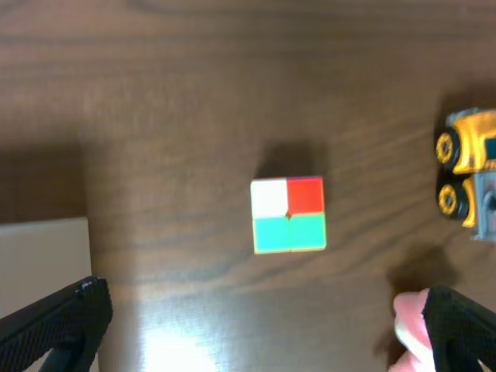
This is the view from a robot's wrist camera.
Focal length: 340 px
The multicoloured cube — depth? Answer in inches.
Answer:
Estimated at 9.2 in.
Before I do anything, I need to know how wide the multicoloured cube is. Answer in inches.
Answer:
About 2.0 in, judging by the image.
